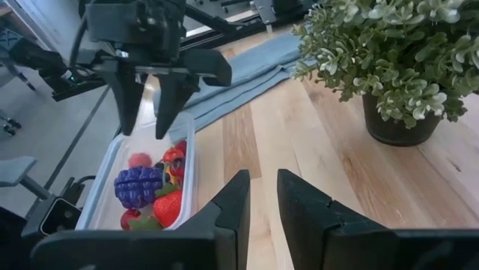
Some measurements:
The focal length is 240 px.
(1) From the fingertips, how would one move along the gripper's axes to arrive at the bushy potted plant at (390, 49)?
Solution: The fingertips need to go 86 mm to the right, 54 mm up and 70 mm forward.
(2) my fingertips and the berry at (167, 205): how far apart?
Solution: 166 mm, roughly.
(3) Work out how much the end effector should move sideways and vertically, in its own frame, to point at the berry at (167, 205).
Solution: To line the gripper up with the berry at (167, 205) in its own frame, it should move 84 mm to the left and 94 mm down.
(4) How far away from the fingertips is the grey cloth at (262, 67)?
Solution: 360 mm, roughly.
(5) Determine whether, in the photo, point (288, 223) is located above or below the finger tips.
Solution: Point (288, 223) appears below the finger tips in the photo.
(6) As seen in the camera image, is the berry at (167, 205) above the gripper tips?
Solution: No.
